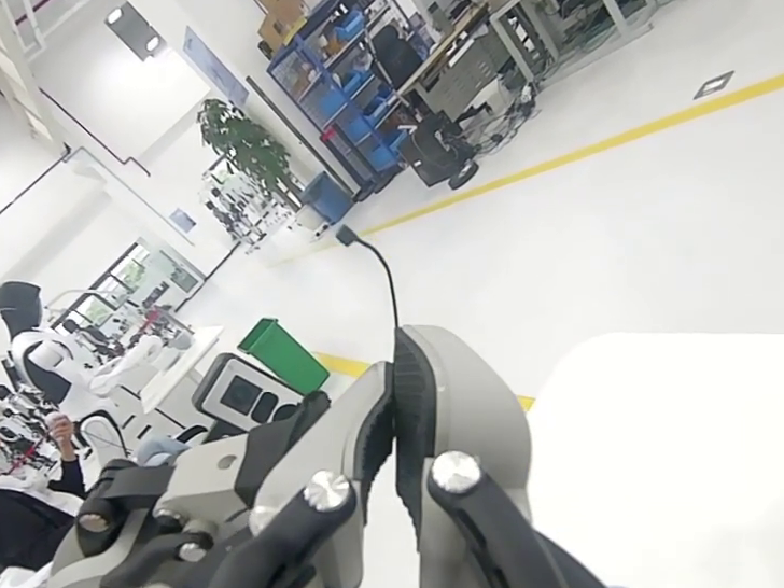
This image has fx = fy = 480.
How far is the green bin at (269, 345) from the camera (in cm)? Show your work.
Real size ~ 47.8 cm
Edge pixels: (251, 329), (322, 383)
Size in the image = sqrt((322 - 251)**2 + (383 - 329)**2) = 89 px
Distance = focal length * real size / size in the image = 480 * 47.8 / 89 = 257.8 cm
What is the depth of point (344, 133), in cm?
444.5
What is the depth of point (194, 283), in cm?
601.0
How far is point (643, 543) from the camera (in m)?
0.330
